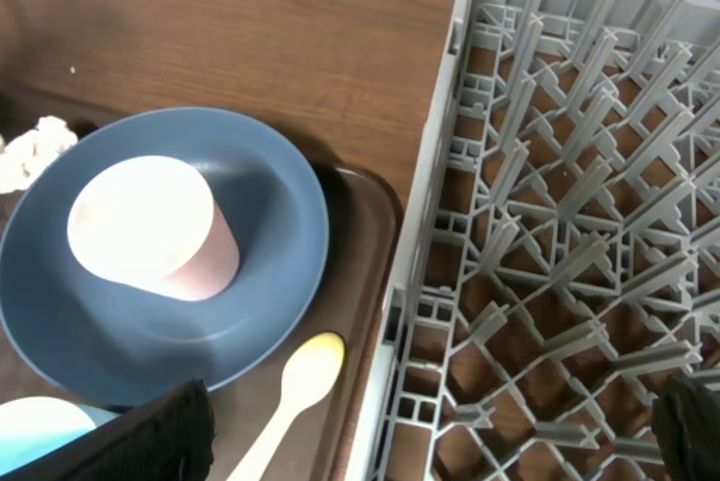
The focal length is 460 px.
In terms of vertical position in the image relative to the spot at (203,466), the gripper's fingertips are further up.
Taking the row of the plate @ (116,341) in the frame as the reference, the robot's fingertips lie below it.
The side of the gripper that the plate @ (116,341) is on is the left.
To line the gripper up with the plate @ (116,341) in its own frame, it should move 20.9 cm left and 11.0 cm down.
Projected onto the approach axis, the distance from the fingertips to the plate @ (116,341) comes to 17.7 cm.
